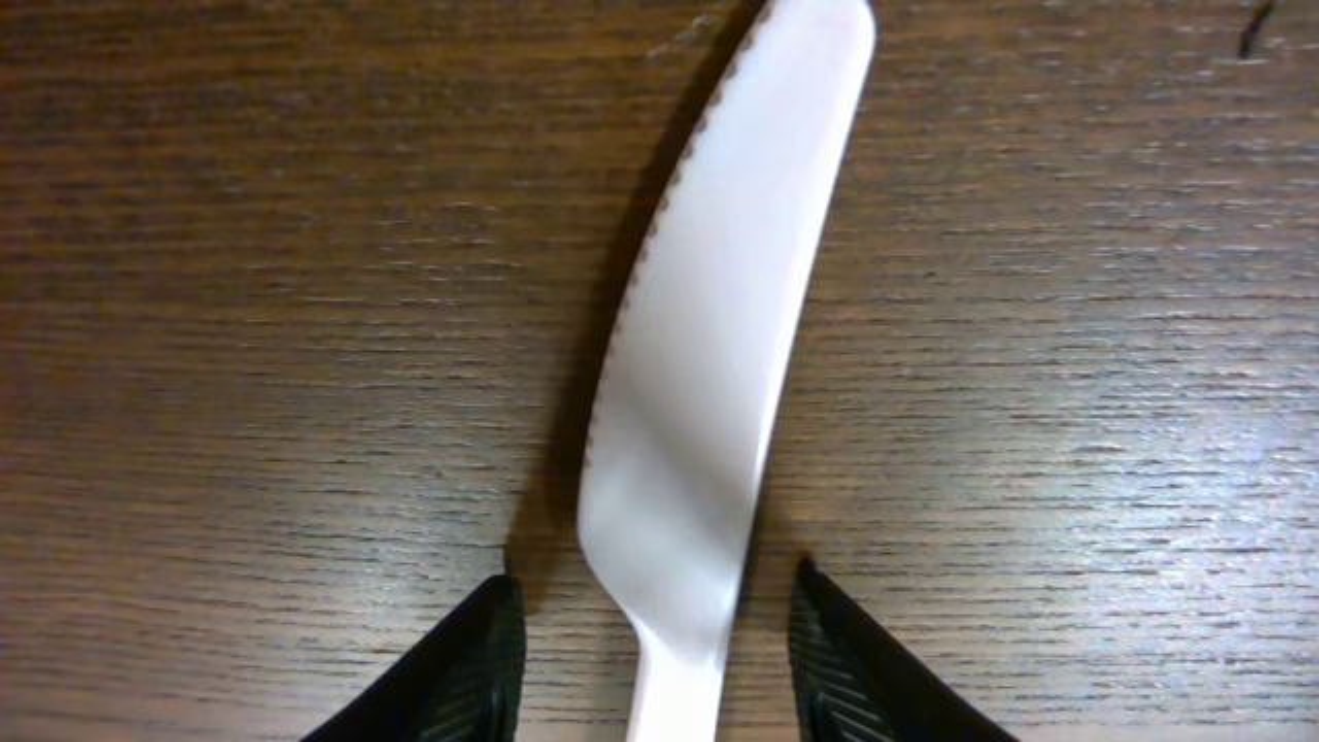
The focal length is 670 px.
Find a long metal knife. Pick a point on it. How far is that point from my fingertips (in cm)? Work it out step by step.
Where the fingertips would meet: pixel (654, 610), depth: about 9.5 cm
Long metal knife: pixel (689, 390), depth: about 8.2 cm
Forward = object depth - fingertip depth = 8.2 - 9.5 = -1.3 cm
Right of the fingertips: about 0.4 cm
Down from the fingertips: about -3.2 cm
Straight-line distance = sqrt(forward^2 + right^2 + down^2) = sqrt((-1.3)^2 + 0.4^2 + (-3.2)^2) = 3.5 cm
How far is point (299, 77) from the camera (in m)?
0.07
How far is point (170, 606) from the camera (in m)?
0.10
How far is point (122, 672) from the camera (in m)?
0.11
